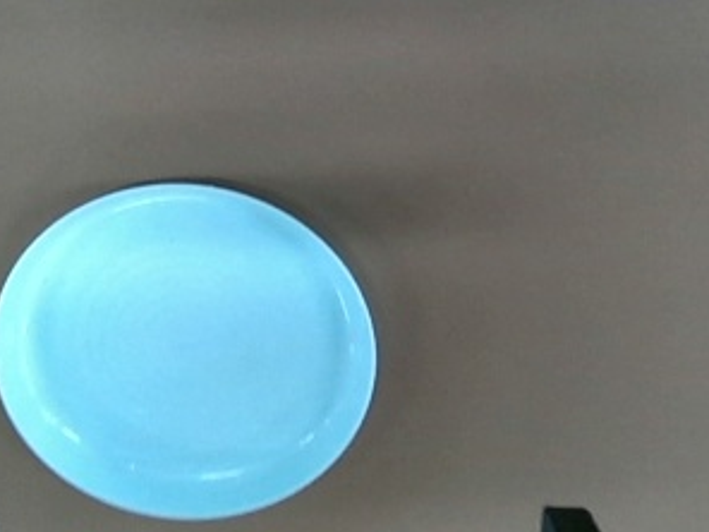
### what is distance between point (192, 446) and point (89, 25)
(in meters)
0.223 m

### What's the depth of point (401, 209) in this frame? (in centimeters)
44.0 cm

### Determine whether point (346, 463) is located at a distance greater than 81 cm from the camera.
no

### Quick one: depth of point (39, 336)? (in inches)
18.0 in

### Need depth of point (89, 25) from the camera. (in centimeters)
39.8 cm

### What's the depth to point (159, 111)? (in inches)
16.4 in

